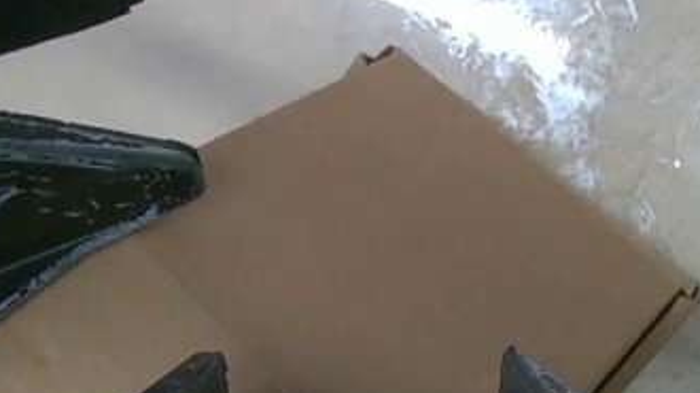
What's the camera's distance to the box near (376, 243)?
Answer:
Approximately 19.0 centimetres
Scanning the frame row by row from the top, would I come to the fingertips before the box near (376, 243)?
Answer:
No
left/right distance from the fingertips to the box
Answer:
0.3 centimetres to the right
